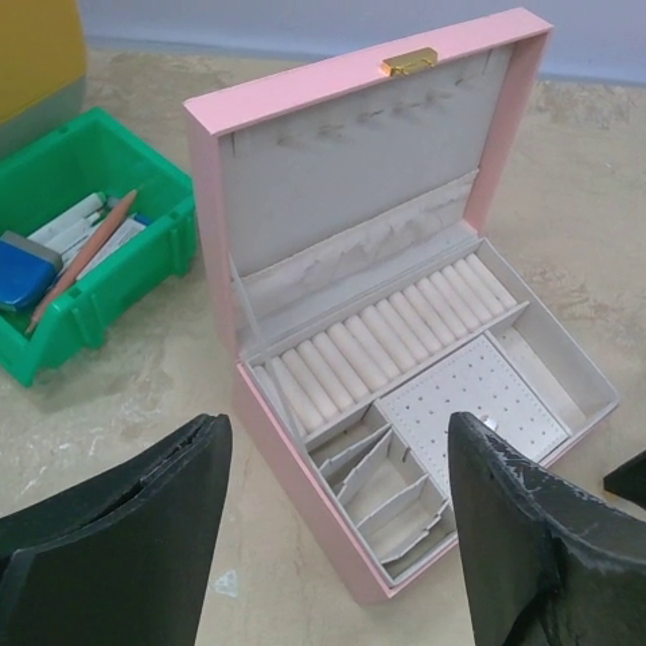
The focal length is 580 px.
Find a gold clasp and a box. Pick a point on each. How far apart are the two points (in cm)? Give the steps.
Gold clasp: at (420, 59), depth: about 28.8 cm
Box: at (389, 330), depth: about 42.5 cm
Gap in the image plane: about 13.6 cm
Depth gap = 42.5 - 28.8 = 13.7 cm
Straight-line distance = sqrt(gap in the image plane^2 + depth gap^2) = sqrt(13.6^2 + 13.7^2) = 19.3 cm
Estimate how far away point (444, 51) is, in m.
0.301
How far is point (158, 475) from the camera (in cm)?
9.9
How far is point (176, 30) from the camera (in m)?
0.611
